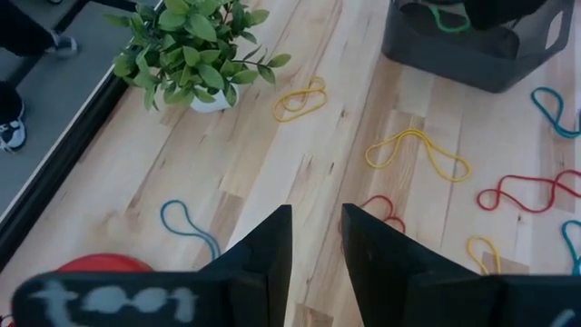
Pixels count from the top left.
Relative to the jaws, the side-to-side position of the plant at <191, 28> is 99 mm to the left.
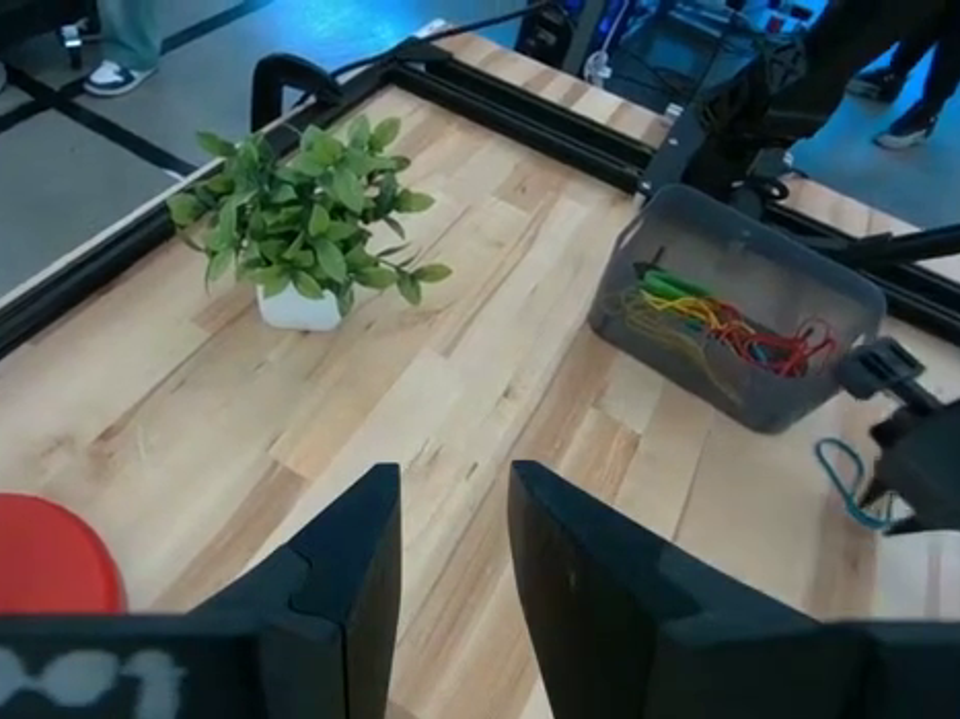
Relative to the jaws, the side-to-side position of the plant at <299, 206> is 72 mm to the left.
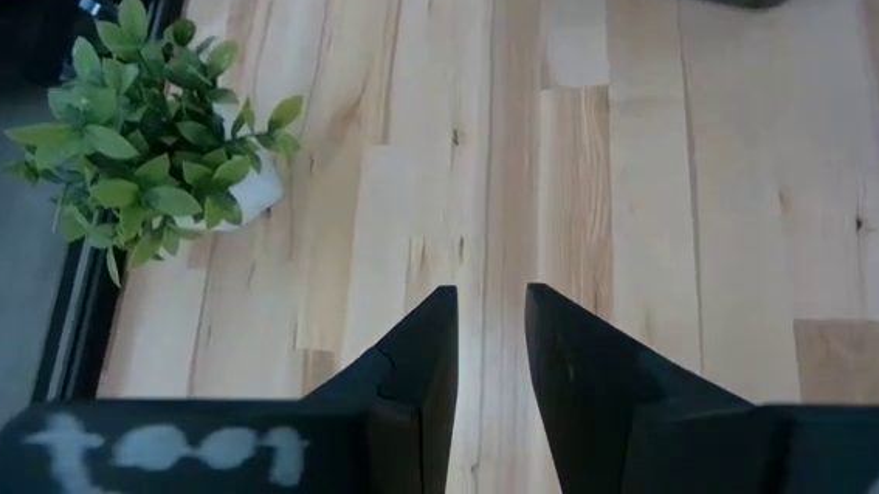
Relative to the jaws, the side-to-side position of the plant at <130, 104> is 184 mm to the left.
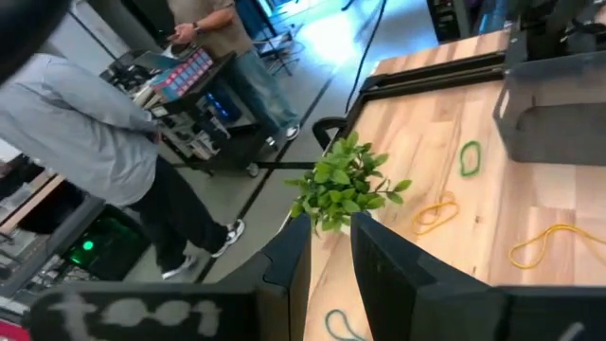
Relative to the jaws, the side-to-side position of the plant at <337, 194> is 32 mm to the right.
